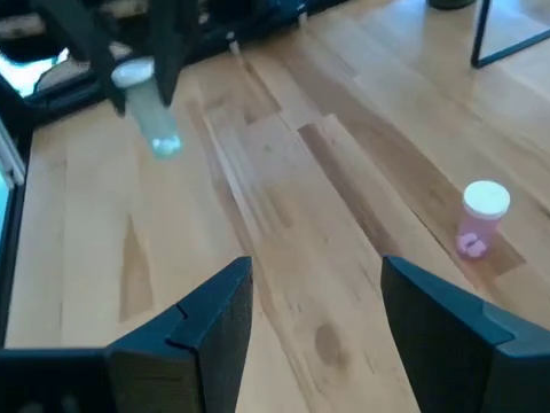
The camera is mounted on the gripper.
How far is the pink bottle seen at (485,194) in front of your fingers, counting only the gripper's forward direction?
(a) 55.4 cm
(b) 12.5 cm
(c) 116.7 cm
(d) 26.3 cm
b
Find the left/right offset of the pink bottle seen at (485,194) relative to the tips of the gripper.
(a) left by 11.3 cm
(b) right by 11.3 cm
b
